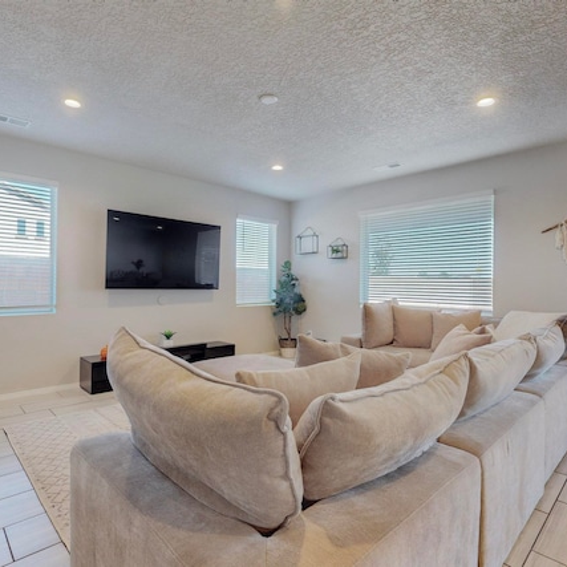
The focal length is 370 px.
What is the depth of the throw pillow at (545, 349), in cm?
216.4
